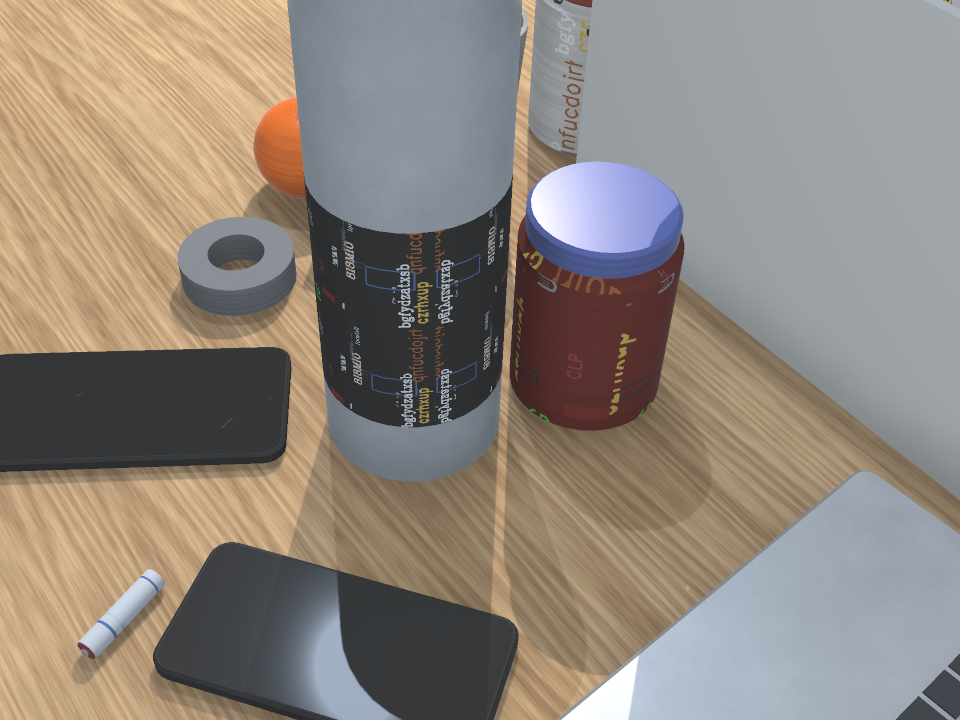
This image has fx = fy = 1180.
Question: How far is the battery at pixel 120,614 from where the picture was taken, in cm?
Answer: 50.7 centimetres

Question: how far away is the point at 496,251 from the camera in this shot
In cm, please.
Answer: 50.0 centimetres

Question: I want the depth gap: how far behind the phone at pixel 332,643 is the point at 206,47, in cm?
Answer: 35.6 centimetres

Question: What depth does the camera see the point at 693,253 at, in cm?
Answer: 66.7 centimetres

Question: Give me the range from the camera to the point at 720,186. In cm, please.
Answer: 62.5 centimetres

